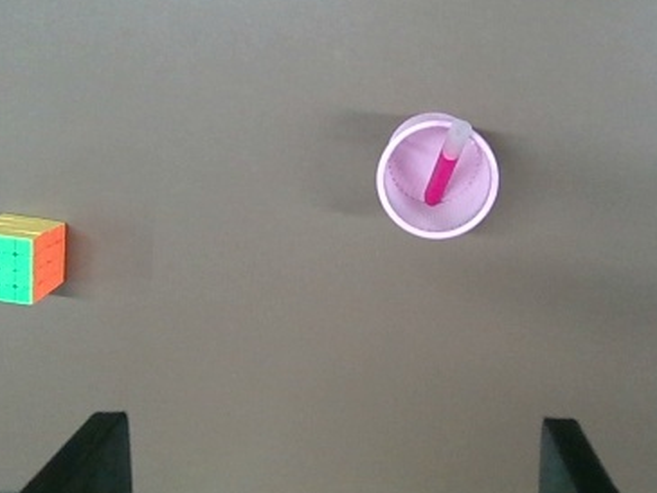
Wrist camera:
1. At what distance from the camera does the spot at pixel [161, 130] appear? (in mm) Reply in plain English.
It's 622 mm away.
2. I'd like the distance from the camera to the spot at pixel [90, 110]. (in mm) Reply in plain English.
624 mm.
3. What distance is the spot at pixel [285, 466] from the camera at? (in mm) Reply in plain English.
Its depth is about 699 mm.
